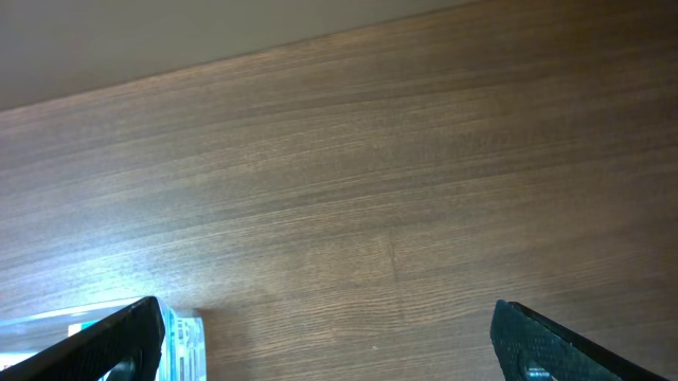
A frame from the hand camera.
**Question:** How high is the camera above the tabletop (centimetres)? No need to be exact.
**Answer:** 38 cm

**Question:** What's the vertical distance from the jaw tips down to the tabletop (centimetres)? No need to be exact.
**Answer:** 28 cm

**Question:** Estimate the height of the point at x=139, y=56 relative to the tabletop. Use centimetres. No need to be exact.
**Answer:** 4 cm

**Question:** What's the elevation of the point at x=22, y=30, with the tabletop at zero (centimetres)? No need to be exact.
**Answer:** 11 cm

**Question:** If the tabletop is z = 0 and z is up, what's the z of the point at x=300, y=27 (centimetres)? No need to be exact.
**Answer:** 3 cm

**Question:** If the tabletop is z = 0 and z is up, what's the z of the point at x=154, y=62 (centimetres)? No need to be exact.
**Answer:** 3 cm

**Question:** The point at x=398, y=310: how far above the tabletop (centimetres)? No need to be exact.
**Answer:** 0 cm

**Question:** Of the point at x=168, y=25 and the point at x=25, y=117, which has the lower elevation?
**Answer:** the point at x=25, y=117

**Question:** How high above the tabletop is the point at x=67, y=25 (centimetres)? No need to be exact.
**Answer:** 11 cm

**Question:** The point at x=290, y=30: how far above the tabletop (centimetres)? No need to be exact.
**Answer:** 3 cm

